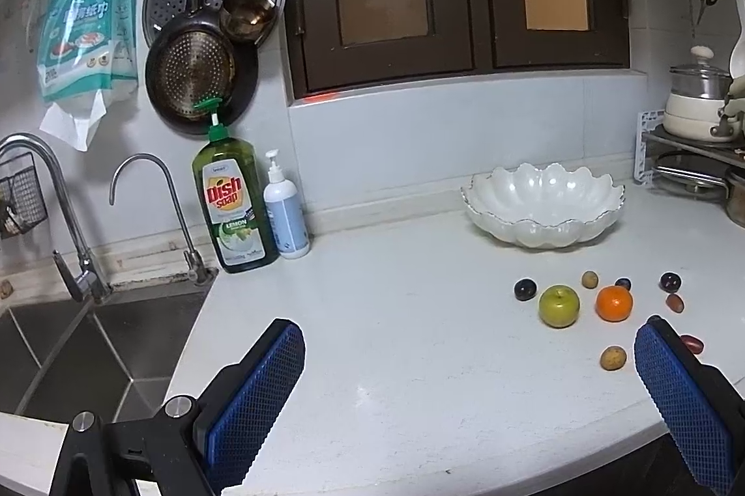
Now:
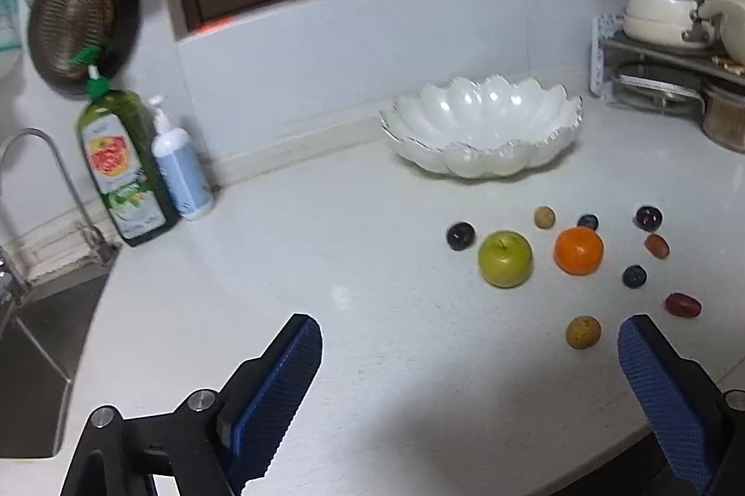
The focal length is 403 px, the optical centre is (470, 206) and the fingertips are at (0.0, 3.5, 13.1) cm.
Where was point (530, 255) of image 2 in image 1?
[578, 304]
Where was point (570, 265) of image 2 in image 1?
[607, 314]
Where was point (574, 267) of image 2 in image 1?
[610, 315]
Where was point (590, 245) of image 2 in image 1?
[623, 299]
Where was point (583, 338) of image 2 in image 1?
[613, 361]
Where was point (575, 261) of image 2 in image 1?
[611, 311]
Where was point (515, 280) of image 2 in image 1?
[566, 322]
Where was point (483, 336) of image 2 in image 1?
[540, 359]
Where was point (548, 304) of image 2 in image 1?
[589, 340]
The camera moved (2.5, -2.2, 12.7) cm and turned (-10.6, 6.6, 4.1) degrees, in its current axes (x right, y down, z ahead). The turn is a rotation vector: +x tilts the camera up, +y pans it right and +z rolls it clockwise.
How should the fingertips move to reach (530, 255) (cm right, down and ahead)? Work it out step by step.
Same point in image 1: (578, 304)
Lens distortion: too large to triangulate
Depth ≈ 34.4 cm
Right of the camera = (x - centre x) * depth / focal length = (530 - 470) * 34.4 / 403 = 5.1 cm
Down from the camera = (y - centre y) * depth / focal length = (255 - 206) * 34.4 / 403 = 4.2 cm
Offset = (right, down, depth) - fingertips = (5.1, 4.2, 34.4) - (0.0, 3.5, 13.1) = (5.1, 0.7, 21.3) cm
Between the fingers? no
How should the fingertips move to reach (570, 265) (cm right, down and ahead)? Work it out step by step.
Same point in image 1: (607, 314)
Lens distortion: too large to triangulate
Depth ≈ 34.9 cm
Right of the camera ≈ 9.0 cm
Down from the camera ≈ 5.3 cm
Offset = (right, down, depth) - fingertips = (9.0, 5.3, 34.9) - (0.0, 3.5, 13.1) = (9.0, 1.8, 21.8) cm
Between the fingers? no
